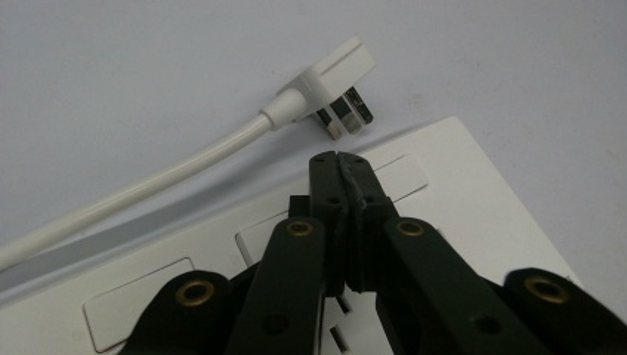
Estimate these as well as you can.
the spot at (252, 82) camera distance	156 millimetres
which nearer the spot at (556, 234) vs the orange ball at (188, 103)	Not found
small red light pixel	Can't see any small red light
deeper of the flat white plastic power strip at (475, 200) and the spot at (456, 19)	The spot at (456, 19)
